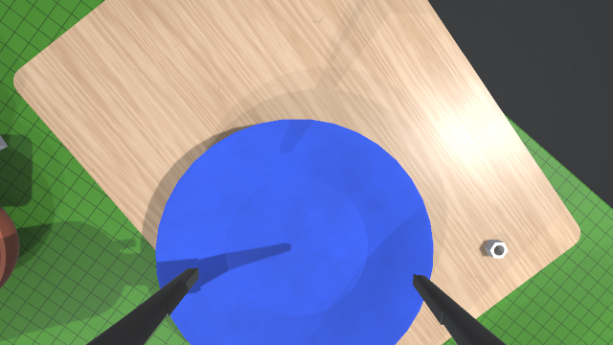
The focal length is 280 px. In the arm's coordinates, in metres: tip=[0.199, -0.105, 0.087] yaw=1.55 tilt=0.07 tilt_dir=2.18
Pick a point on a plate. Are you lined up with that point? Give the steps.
Plate: at (296, 240)
Spot straight below the gripper: (301, 230)
Gap right in the picture ≈ -0.003 m
Gap up in the picture ≈ -0.008 m
Picture right, in the arm's axes = (cos(yaw), sin(yaw)) = (cos(1.55), sin(1.55)) = (0.021, 1.000)
Picture up, in the arm's axes = (-sin(yaw), cos(yaw)) = (-1.000, 0.021)
Move = gap right · picture right + gap up · picture up = -0.003 · (0.021, 1.000) + (-0.008) · (-1.000, 0.021) = (0.008, -0.003) m
New position = tip + move = (0.199, -0.105) + (0.008, -0.003) = (0.207, -0.108) m
Length of the move = √(0.008² + (-0.003)²) = 0.009 m
Lined up (within 0.02 m)? 0.009 < 0.02, so yes
